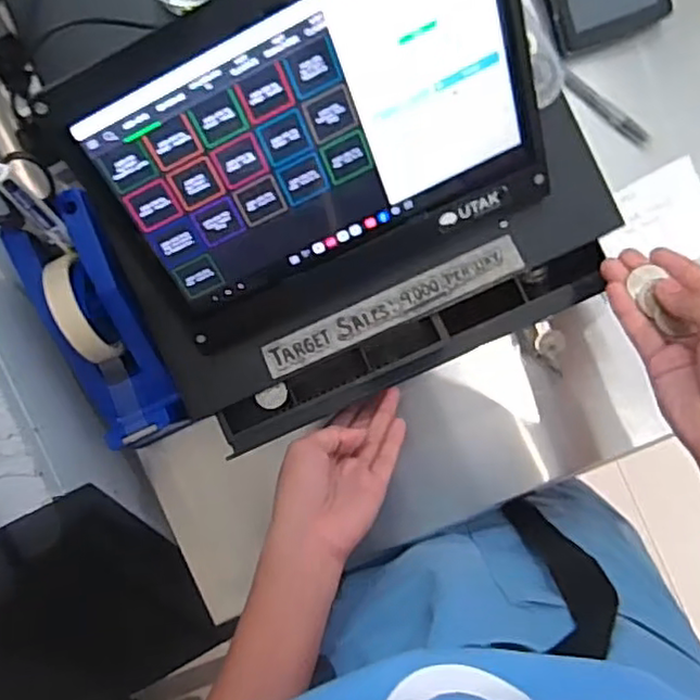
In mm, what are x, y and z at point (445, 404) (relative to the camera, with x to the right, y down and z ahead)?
(155, 94, 1196)

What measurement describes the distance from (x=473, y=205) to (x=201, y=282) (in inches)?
7.34

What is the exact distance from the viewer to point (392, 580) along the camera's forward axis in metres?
0.52

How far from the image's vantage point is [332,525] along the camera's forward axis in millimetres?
439

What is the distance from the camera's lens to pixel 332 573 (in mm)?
428

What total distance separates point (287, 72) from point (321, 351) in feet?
0.64

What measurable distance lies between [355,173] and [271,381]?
0.530ft

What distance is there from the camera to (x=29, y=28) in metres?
0.53

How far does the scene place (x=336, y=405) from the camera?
1.719 feet

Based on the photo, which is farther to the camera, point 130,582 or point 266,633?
point 130,582

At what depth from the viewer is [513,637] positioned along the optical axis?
411 mm

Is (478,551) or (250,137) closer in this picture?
(250,137)

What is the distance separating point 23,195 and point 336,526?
0.32 m

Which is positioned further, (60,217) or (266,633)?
(60,217)

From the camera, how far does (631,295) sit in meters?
0.46

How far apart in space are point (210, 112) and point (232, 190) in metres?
0.05

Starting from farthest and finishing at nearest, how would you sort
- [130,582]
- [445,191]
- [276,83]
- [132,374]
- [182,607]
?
1. [182,607]
2. [130,582]
3. [132,374]
4. [445,191]
5. [276,83]

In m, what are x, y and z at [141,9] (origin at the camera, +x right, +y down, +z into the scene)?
(-0.174, -0.280, 0.567)

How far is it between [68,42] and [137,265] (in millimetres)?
212

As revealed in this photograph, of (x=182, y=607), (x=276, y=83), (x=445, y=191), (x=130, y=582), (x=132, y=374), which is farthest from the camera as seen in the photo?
(x=182, y=607)

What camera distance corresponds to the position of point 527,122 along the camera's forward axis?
0.44 meters

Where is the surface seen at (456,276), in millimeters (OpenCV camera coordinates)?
(72, -51, 502)

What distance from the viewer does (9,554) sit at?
483mm
